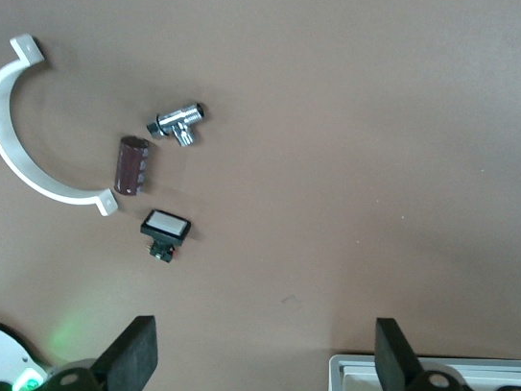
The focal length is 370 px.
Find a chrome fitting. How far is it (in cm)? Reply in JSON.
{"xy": [177, 122], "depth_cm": 37.8}
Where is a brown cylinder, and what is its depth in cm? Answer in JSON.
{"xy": [133, 164], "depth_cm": 40.0}
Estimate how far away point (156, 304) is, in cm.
51.7
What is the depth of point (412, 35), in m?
0.34
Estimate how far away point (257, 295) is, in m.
0.49
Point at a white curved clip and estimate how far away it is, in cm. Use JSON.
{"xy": [13, 154], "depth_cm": 41.9}
